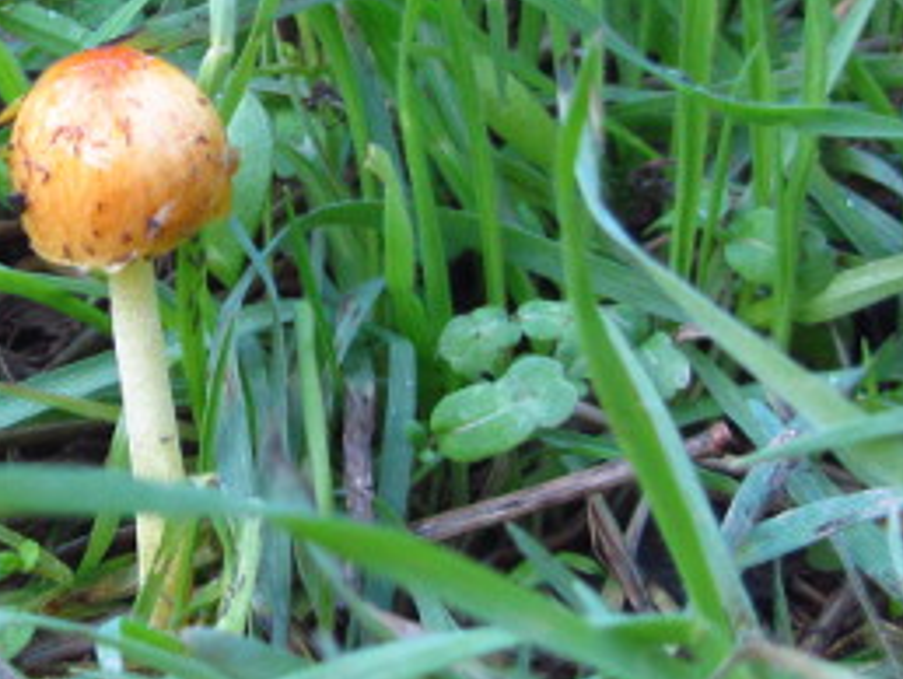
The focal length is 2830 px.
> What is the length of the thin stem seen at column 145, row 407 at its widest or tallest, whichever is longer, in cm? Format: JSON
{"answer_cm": 3.3}
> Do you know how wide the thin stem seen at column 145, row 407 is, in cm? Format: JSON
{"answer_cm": 0.5}
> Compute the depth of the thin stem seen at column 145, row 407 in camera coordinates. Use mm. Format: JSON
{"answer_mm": 270}
